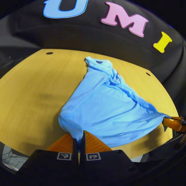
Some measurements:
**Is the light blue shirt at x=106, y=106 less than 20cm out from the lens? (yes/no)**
No

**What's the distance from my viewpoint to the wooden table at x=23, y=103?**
17.6cm

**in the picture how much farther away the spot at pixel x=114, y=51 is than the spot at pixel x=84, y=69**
18.5cm

